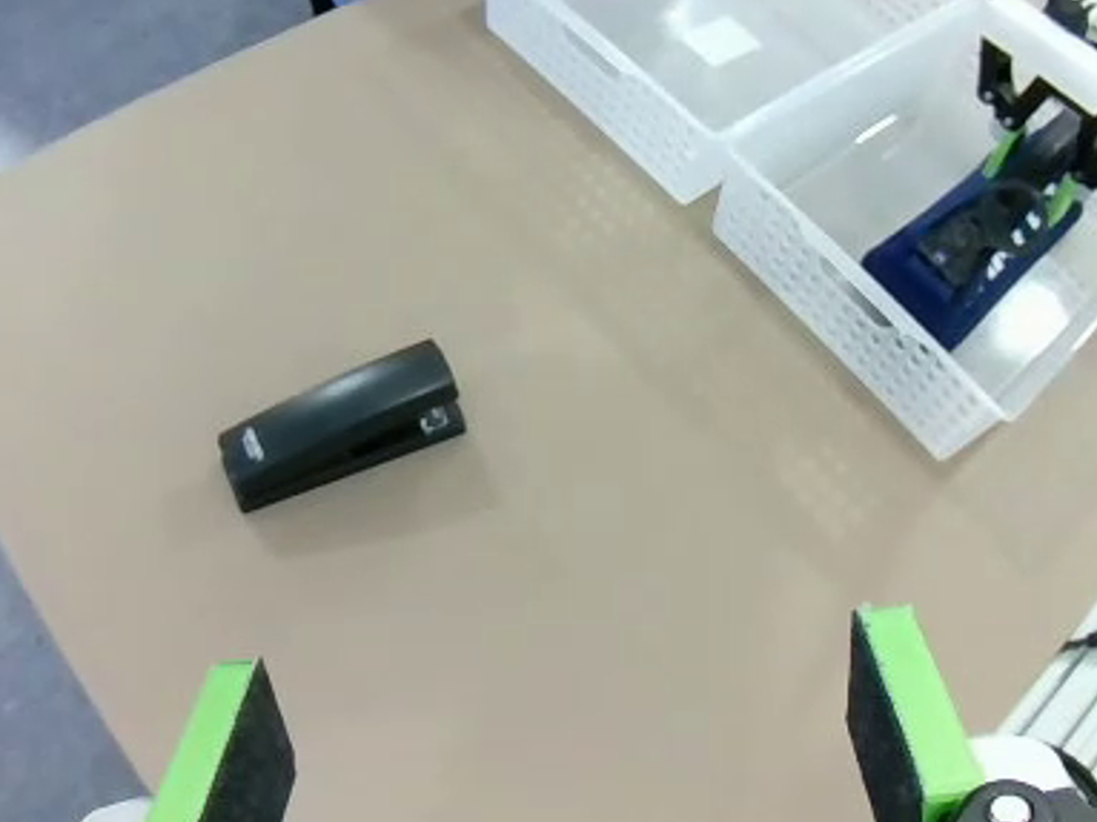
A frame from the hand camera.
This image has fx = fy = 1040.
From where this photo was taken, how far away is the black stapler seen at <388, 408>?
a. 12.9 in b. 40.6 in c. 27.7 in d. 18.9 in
d
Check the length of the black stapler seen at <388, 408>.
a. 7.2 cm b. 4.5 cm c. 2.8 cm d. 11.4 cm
d
